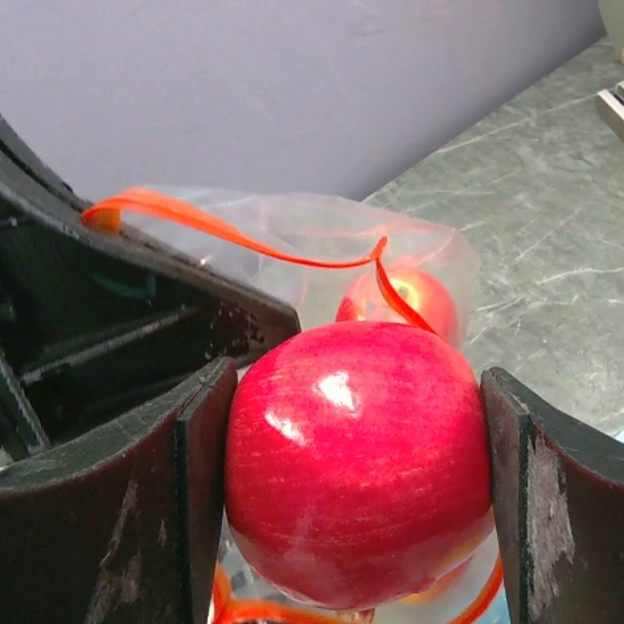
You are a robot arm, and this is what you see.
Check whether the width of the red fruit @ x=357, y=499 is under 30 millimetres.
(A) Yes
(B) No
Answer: B
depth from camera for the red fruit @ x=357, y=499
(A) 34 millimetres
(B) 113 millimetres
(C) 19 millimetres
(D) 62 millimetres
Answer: B
